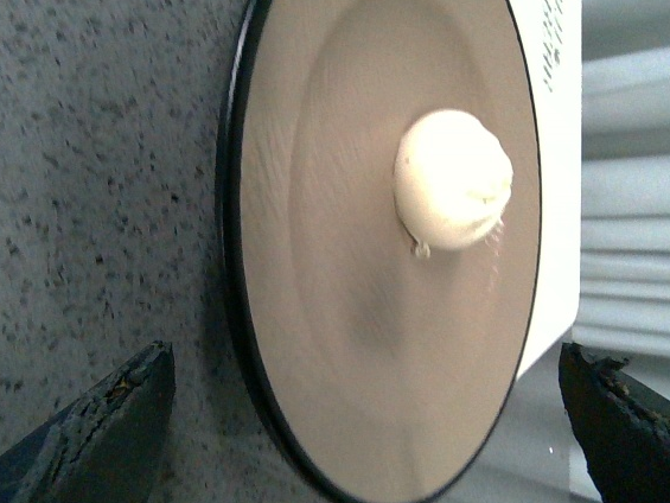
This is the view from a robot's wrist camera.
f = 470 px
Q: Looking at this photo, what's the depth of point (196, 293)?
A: 14.6 cm
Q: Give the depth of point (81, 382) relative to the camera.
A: 11.9 cm
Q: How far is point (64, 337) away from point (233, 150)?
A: 6.7 cm
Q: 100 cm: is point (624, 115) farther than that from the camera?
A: No
